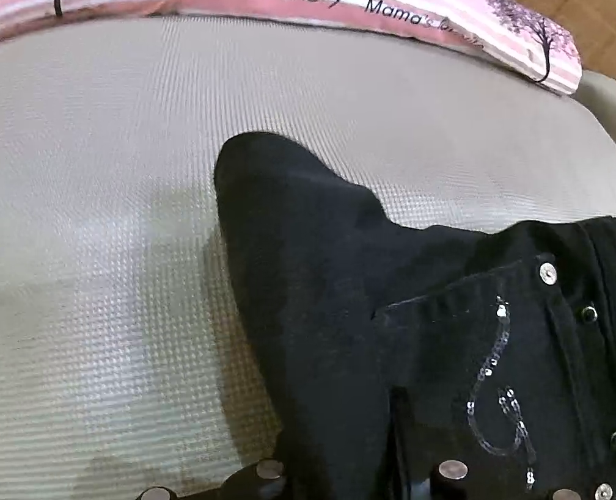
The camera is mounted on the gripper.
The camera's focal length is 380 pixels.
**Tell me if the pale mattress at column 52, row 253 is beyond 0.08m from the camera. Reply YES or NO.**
YES

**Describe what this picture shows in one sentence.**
A black garment with metal buttons and a sparkly decoration lies on a pale textured surface, with a pink printed item along the top edge.

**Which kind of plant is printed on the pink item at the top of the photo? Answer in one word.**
Tree

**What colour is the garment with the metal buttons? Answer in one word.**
Black

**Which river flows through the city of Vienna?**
The Danube

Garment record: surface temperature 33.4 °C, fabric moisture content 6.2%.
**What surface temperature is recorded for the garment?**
The garment's recorded surface temperature is 33.4 °C.

